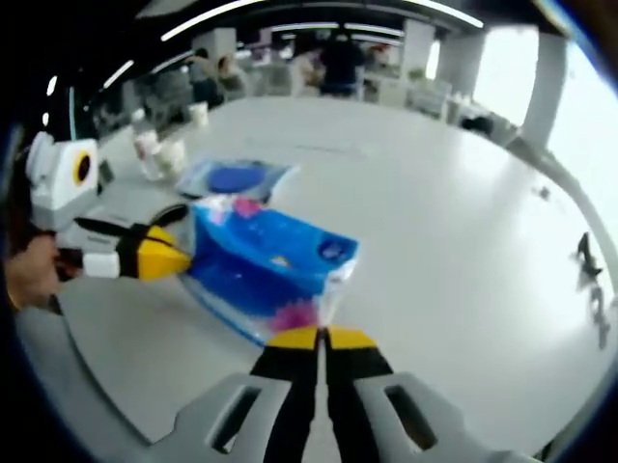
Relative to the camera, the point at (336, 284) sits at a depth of 130 millimetres.
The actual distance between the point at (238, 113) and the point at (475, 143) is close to 982 millimetres.
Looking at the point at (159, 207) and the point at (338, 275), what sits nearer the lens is the point at (338, 275).
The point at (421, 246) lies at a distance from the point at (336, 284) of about 177 millimetres.
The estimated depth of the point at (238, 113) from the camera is 661 millimetres.
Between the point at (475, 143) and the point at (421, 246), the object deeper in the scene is the point at (475, 143).
